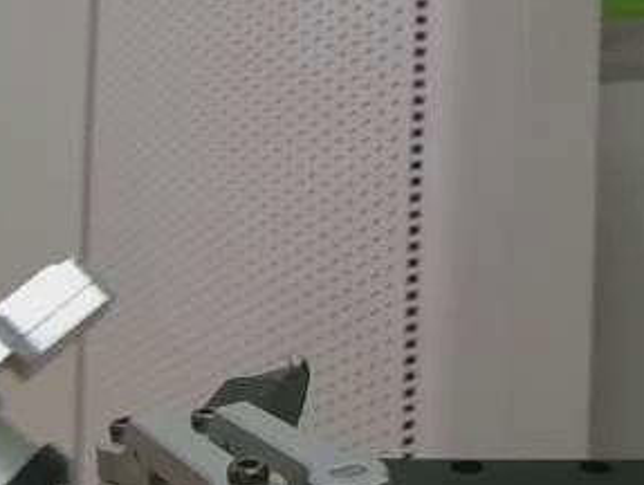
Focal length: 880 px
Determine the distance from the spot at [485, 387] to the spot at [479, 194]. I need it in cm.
17.2
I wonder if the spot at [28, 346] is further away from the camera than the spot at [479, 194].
no
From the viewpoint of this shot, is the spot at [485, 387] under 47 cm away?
no
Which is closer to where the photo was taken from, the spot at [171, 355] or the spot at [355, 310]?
spot at [355, 310]
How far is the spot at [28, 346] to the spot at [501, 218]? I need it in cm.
51.0
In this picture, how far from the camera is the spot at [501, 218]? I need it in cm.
77.8
